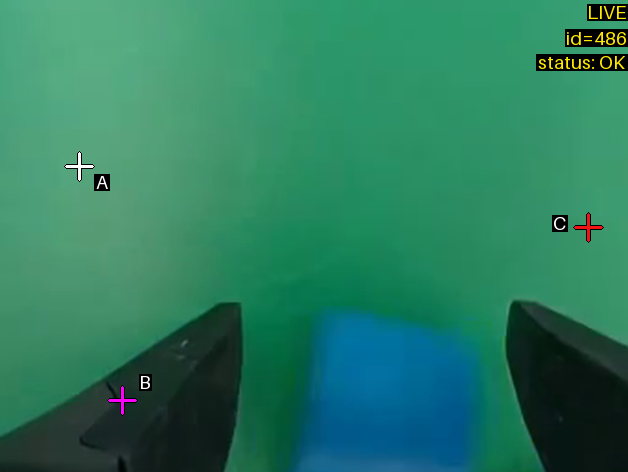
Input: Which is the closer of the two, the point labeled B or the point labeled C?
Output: The point labeled B is closer.
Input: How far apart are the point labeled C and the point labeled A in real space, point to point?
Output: About 115 millimetres.
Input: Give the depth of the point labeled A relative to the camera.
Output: Close to 126 millimetres.
